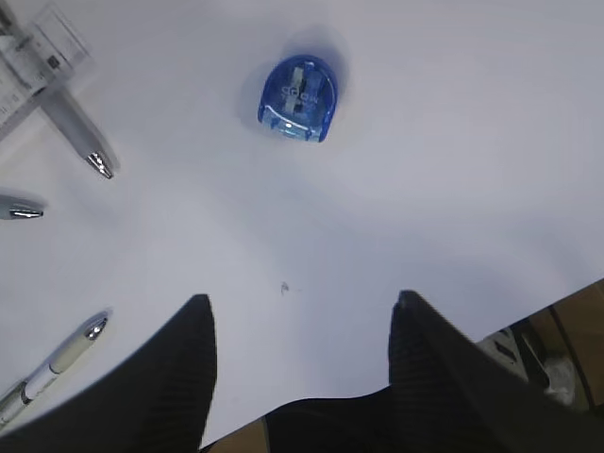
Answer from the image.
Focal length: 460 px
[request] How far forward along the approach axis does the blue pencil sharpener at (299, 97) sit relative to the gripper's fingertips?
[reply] Estimated 124 mm.
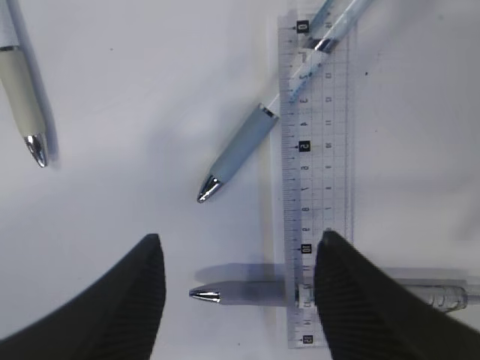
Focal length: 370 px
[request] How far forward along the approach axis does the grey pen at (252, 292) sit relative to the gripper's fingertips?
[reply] Estimated 45 mm.
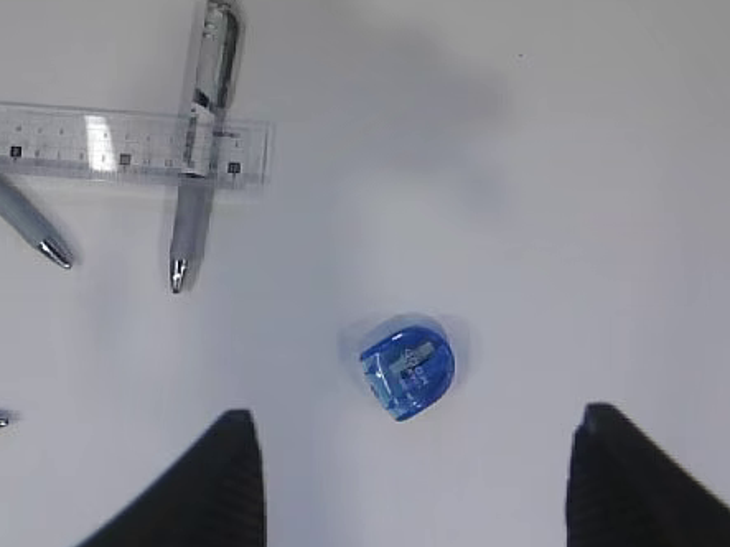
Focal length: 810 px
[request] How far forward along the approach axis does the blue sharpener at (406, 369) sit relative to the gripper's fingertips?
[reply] Estimated 210 mm.
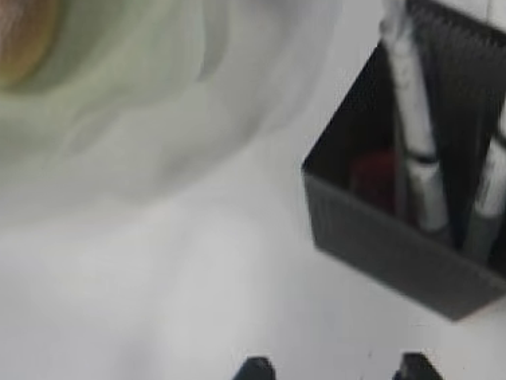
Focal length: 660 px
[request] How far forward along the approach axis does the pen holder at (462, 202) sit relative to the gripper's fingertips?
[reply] Estimated 149 mm.
